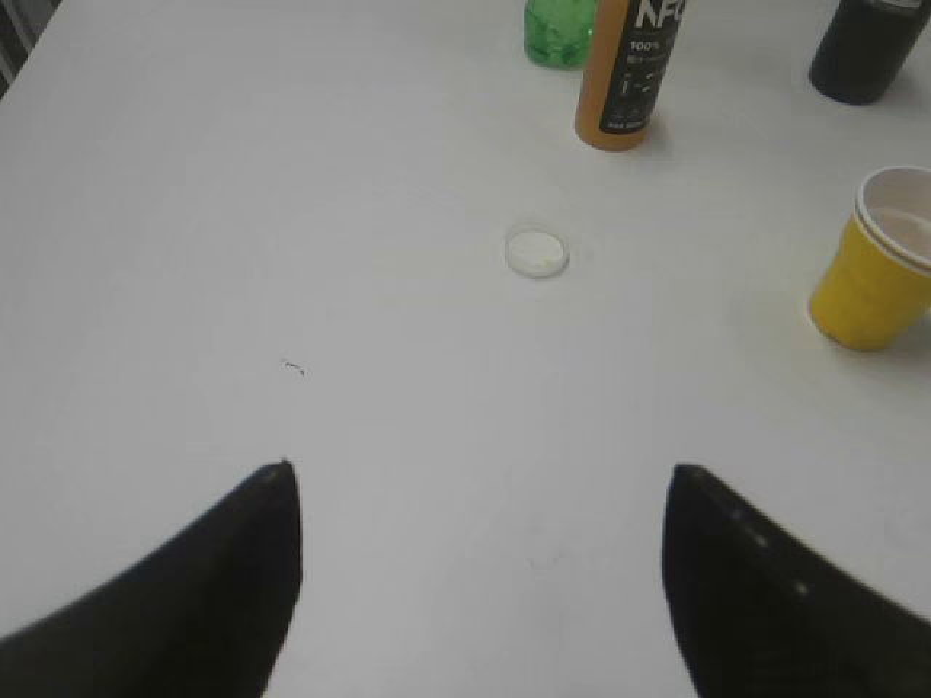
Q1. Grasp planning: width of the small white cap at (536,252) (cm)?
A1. ~4.0 centimeters

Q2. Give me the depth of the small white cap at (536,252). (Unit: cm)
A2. ~44.0 centimeters

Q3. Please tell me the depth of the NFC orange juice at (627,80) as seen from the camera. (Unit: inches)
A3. ~17.7 inches

